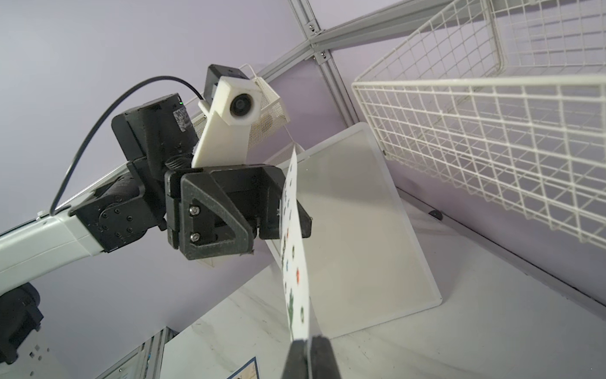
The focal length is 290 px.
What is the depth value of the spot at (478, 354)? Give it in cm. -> 39.6
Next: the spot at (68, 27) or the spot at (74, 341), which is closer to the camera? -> spot at (68, 27)
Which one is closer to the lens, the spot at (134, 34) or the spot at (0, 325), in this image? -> spot at (0, 325)
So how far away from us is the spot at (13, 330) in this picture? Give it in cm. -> 38.0
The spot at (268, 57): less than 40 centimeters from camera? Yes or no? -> No
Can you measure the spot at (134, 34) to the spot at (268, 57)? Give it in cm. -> 27.6
